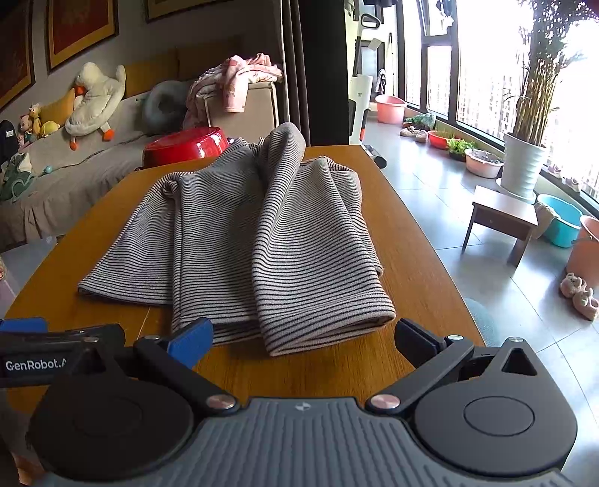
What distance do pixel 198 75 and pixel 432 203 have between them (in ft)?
5.178

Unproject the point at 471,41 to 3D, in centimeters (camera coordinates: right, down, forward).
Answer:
(161.0, -202.9, 171.3)

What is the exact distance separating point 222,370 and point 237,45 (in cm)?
177.5

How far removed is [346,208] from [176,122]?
139.5cm

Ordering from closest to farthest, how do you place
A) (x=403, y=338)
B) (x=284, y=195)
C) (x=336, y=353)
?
(x=403, y=338)
(x=336, y=353)
(x=284, y=195)

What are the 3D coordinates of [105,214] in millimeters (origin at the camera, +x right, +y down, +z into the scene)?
(-343, -69, 394)

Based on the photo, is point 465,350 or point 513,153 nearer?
point 465,350

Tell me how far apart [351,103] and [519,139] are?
1135 millimetres

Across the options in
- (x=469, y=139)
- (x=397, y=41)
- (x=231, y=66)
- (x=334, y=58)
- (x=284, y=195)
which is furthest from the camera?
(x=397, y=41)

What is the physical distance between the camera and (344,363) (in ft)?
0.577

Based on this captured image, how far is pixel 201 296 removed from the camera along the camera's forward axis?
20.3 centimetres

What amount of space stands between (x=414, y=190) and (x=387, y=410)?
173.4 cm

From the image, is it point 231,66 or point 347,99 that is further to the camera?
point 347,99

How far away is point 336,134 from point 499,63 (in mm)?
1779

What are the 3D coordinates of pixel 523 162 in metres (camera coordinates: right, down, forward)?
(1.338, -0.554, 1.230)

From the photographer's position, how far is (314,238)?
0.801 ft

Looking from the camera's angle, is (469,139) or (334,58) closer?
(334,58)

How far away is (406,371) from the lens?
0.544 feet

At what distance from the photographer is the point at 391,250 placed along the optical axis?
0.270 m

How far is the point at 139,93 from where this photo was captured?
131.4cm

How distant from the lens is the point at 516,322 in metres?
0.791

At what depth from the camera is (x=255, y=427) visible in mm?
49

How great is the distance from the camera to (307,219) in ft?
0.869
